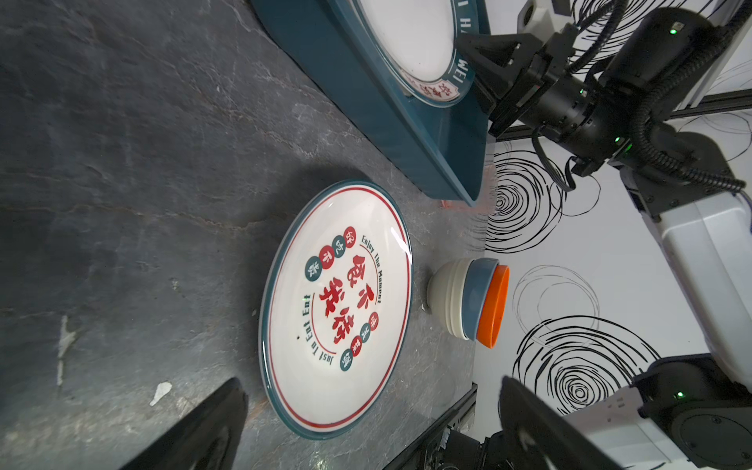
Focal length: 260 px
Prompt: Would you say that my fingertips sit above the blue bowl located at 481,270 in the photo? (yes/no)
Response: No.

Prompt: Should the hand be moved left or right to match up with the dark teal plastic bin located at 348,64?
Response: The dark teal plastic bin located at 348,64? left.

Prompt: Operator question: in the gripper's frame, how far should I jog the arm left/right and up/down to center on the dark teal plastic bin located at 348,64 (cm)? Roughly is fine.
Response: Go 1 centimetre to the left and 10 centimetres up.

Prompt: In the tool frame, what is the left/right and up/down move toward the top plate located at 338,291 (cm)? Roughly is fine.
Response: To center the top plate located at 338,291 on the tool axis, the gripper moves 3 centimetres to the left and 6 centimetres down.

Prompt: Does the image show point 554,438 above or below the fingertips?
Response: In the image, point 554,438 is below the fingertips.

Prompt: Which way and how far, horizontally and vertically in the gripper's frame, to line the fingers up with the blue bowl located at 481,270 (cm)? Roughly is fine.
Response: Aligning the claw with the blue bowl located at 481,270 in the end effector's frame takes 15 centimetres to the right and 11 centimetres down.

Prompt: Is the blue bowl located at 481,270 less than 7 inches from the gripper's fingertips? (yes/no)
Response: no

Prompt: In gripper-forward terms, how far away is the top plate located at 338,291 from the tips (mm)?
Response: Around 131 millimetres to go.

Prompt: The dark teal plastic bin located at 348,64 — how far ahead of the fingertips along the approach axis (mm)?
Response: 125 millimetres along the approach axis.

